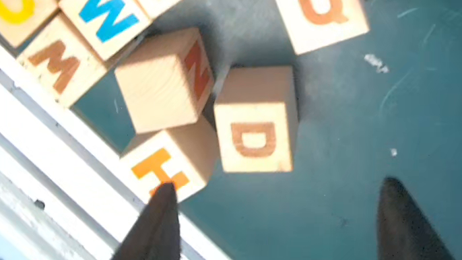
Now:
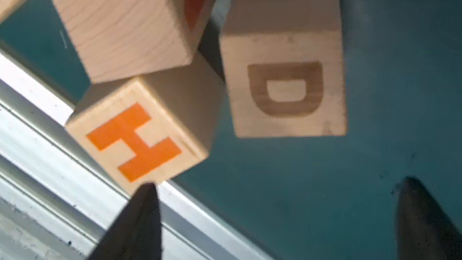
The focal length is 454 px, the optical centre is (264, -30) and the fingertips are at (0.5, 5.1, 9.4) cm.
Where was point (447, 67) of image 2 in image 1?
[369, 130]
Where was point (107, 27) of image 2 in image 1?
[148, 97]
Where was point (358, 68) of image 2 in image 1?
[310, 128]
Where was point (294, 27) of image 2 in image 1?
[257, 100]
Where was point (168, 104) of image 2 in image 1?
[182, 148]
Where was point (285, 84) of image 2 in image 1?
[253, 136]
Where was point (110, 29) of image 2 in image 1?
[150, 99]
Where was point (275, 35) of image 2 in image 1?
[246, 104]
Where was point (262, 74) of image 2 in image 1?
[239, 129]
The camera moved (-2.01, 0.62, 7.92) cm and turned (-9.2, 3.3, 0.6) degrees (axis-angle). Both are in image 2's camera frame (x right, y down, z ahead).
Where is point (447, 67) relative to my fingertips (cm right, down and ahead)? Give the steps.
Same point in image 1: (369, 130)
Lens distortion: small
With the camera's turn undone = (369, 130) rotated by (9.2, -3.3, -0.6) degrees = (339, 50)
Shift in x = 339 - 447 = -108 px
Pixels from centre = 339 - 264 = 75 px
Depth = (focal length * move right - pixels from centre * move ahead) / shift = (454 * (-2.01) - 75 * 7.92) / (-108) = (-912.54 - 594) / (-108) = -1506.54 / (-108) = 13.9 cm
Right of the camera ≈ 5.7 cm
Down from the camera ≈ 2.8 cm
From the fingertips = (right, down, depth) - fingertips = (5.7, 2.8, 13.9) - (0.5, 5.1, 9.4) = (5.2, -2.3, 4.5) cm
If I closed now, would that point be between the fingertips? no
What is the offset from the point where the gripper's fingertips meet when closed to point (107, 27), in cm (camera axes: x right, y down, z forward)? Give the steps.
Same point in image 1: (148, 97)
Lens distortion: small
With the camera's turn undone = (148, 97) rotated by (9.2, -3.3, -0.6) degrees = (125, 24)
Shift in x = 125 - 107 = 18 px
Pixels from centre = 125 - 264 = -139 px
Depth = (focal length * move right - pixels from centre * move ahead) / shift = (454 * (-2.01) - (-139) * 7.92) / 18 = (-912.54 - (-1100.88)) / 18 = 188.34 / 18 = 10.5 cm
Right of the camera = (x - centre x) * depth / focal length = (107 - 264) * 10.5 / 454 = -3.6 cm
Down from the camera = (y - centre y) * depth / focal length = (27 - (-30)) * 10.5 / 454 = 1.3 cm
From the fingertips = (right, down, depth) - fingertips = (-3.6, 1.3, 10.5) - (0.5, 5.1, 9.4) = (-4.1, -3.8, 1.1) cm
If I closed now, would that point be between the fingertips? no
